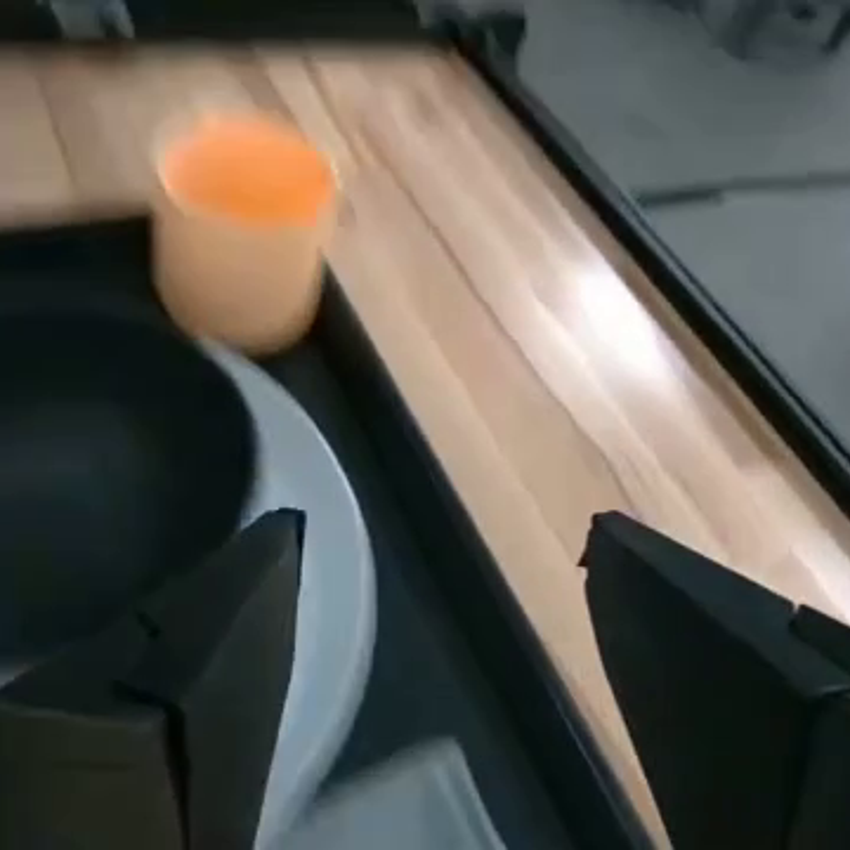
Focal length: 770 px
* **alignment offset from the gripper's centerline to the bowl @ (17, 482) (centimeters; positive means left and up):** +17.0, -8.5
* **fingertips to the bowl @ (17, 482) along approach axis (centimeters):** 20.3
